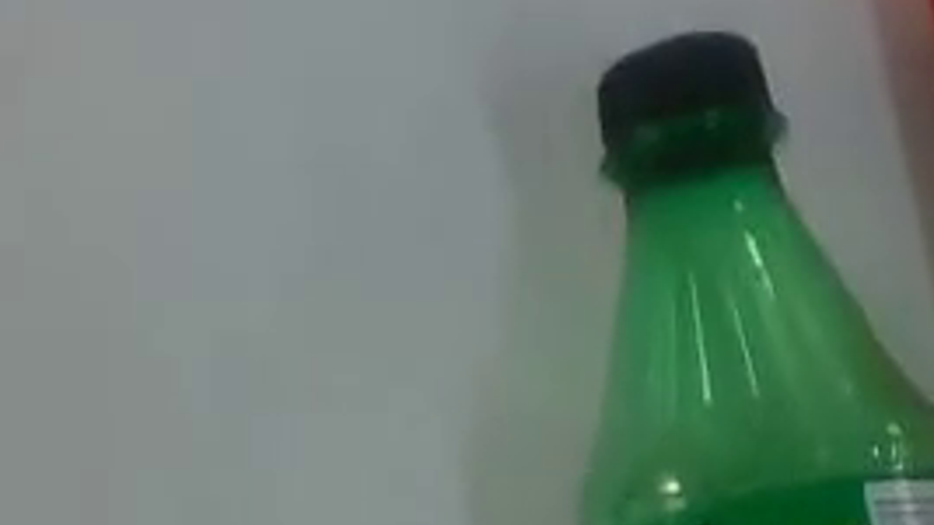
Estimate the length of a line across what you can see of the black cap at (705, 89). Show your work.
True size ≈ 2.7 cm
Endpoints: (600, 102), (764, 83)
Apparent size = sqrt((764 - 600)^2 + (102 - 83)^2) = 165 px
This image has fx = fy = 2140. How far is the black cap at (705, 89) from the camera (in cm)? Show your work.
Depth = focal length * true size / apparent size = 2140 * 2.7 / 165 = 35.0 cm
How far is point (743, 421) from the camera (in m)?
0.330
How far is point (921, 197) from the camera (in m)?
0.402
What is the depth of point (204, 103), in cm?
39.7
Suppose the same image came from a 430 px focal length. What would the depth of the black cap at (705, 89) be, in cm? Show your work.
Depth = focal length * true size / apparent size = 430 * 2.7 / 165 = 7.0 cm
